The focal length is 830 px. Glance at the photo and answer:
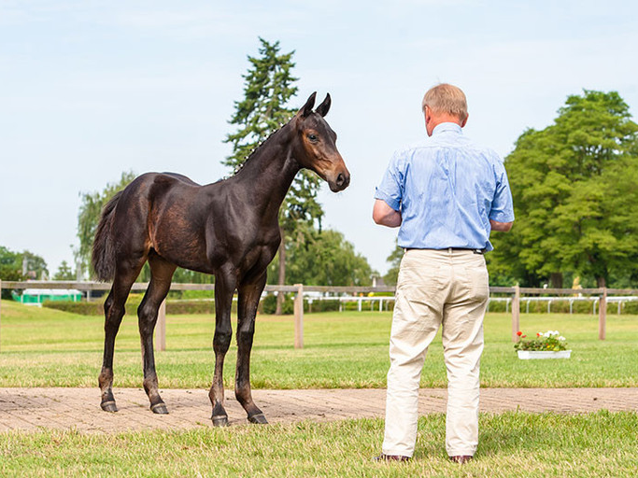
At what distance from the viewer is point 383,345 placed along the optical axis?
63.2 feet

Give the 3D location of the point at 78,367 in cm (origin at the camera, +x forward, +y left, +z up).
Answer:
(1190, 345, -185)

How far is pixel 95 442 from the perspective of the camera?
17.5 ft

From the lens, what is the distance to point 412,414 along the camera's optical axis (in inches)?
178

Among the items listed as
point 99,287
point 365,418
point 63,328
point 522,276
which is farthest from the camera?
point 522,276

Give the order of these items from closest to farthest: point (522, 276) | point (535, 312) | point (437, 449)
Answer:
point (437, 449), point (535, 312), point (522, 276)

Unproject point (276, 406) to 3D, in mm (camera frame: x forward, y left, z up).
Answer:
(7350, 372, -1484)

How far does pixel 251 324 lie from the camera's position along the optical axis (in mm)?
6438

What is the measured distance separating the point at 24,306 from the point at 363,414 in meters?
38.7

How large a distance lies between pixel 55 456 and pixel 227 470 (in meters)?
1.14

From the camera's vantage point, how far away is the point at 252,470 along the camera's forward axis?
441 centimetres

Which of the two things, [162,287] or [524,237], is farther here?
[524,237]

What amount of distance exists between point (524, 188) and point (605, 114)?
6.79 m

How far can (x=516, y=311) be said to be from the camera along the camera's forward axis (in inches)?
810

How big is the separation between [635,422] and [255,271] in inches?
120

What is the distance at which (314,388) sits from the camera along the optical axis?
30.1 feet

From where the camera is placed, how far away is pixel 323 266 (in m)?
58.9

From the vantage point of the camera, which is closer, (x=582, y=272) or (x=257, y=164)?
(x=257, y=164)

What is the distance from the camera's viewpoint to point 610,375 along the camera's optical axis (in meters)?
10.9

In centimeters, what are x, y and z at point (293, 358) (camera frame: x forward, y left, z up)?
(1443, 44, -207)

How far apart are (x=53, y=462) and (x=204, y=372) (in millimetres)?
6137

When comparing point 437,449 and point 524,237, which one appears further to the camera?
point 524,237

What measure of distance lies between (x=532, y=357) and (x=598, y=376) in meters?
3.74
